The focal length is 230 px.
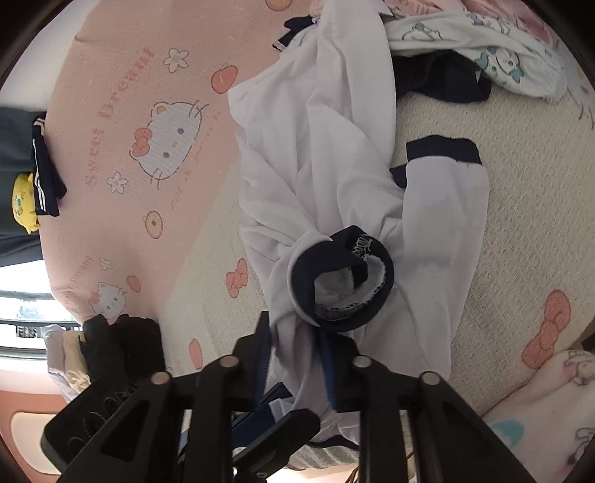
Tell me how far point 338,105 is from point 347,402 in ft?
0.72

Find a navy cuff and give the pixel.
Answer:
(342,282)

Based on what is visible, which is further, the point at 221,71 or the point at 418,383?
the point at 221,71

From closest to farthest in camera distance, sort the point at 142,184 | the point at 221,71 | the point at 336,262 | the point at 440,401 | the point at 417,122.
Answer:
the point at 440,401 < the point at 336,262 < the point at 417,122 < the point at 221,71 < the point at 142,184

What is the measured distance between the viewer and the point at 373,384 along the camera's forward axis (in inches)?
2.47

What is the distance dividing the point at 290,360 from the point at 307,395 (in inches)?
0.97

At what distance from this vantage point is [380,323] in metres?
0.13

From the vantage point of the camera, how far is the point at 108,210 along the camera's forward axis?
0.44 meters

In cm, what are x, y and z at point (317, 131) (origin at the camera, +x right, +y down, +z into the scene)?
(1.7, -11.2, 18.7)

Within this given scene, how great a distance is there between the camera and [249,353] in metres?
0.08

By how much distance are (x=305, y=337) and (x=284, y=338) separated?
0.01m

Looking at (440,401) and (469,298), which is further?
(469,298)

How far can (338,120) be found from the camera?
174mm

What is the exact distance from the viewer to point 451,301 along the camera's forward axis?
0.397ft

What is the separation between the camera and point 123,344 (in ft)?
1.36

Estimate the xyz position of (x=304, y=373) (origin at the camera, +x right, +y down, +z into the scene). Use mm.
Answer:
(3, 59, 105)

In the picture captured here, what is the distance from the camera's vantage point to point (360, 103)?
166mm

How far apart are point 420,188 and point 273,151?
0.15 meters
